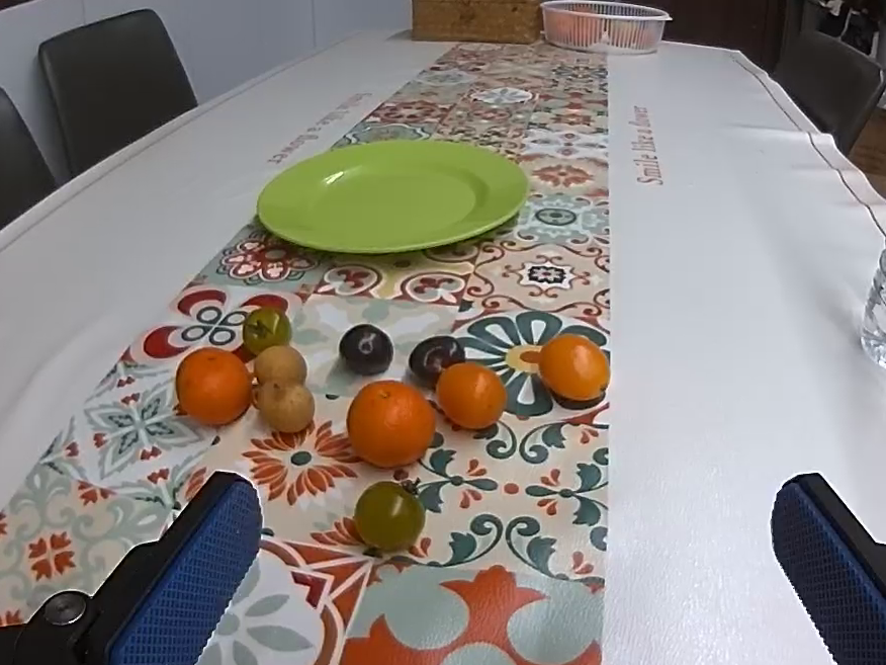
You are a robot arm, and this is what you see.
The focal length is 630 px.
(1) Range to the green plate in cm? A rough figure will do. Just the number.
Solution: 50
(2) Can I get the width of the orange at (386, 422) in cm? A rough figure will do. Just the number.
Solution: 4
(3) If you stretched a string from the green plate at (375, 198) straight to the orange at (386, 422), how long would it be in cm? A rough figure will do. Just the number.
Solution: 29
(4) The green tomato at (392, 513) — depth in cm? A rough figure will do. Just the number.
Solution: 22
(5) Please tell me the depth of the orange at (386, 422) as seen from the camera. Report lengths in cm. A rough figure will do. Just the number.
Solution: 26
